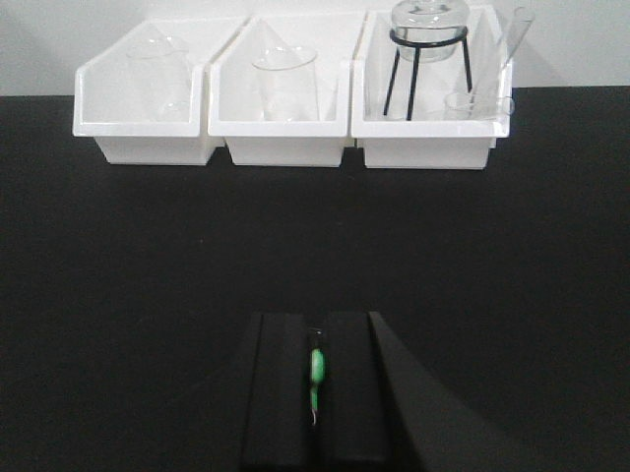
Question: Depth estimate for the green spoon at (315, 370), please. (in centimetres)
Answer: 9.3 centimetres

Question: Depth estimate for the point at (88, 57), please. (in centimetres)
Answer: 74.7 centimetres

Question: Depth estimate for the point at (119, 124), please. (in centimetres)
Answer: 54.7 centimetres

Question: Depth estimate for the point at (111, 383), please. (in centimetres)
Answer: 35.5 centimetres

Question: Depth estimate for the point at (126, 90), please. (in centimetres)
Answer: 61.9 centimetres

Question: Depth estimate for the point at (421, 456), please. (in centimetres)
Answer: 6.5 centimetres

